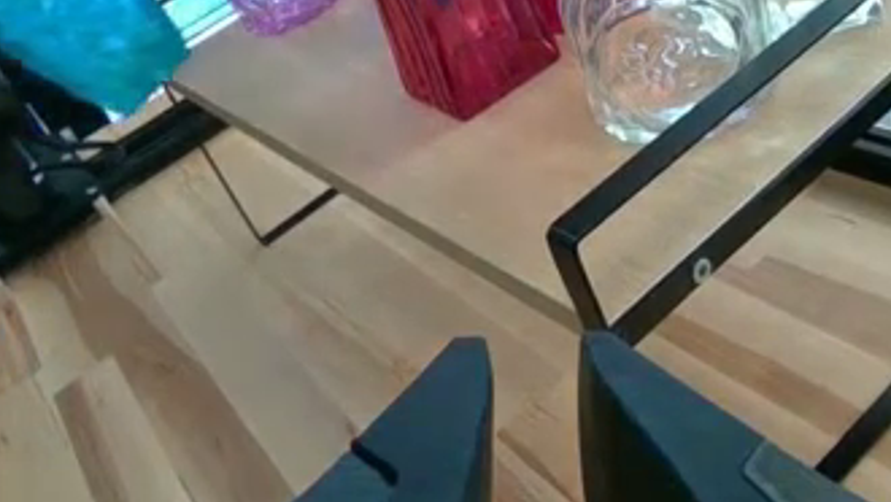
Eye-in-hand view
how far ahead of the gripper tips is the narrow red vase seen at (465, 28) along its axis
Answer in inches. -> around 10 in
